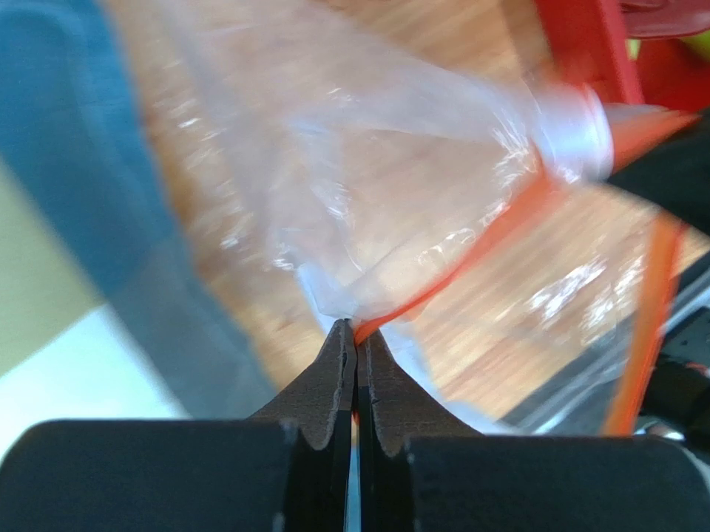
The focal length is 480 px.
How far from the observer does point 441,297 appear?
0.394 metres

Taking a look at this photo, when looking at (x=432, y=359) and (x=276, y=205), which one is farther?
(x=432, y=359)

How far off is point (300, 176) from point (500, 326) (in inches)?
8.61

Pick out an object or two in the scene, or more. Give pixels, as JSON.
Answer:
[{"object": "zipper", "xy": [498, 230]}]

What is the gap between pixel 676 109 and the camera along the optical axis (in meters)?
0.384

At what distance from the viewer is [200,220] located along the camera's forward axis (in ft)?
1.049

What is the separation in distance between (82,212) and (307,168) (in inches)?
6.49

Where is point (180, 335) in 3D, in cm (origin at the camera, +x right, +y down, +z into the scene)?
(-8.6, 3.4, 23.8)

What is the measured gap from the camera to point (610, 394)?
478 mm

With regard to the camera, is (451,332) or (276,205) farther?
(451,332)

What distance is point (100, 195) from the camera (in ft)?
0.694

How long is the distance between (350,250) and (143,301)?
0.168 meters

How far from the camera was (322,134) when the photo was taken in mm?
334

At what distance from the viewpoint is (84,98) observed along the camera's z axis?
0.216 metres

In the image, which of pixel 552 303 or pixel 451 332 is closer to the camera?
pixel 451 332

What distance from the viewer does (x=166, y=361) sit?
0.223 metres

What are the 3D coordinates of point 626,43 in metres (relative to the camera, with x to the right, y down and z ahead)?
(0.175, -0.144, 0.306)

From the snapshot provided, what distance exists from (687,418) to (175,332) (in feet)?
1.461
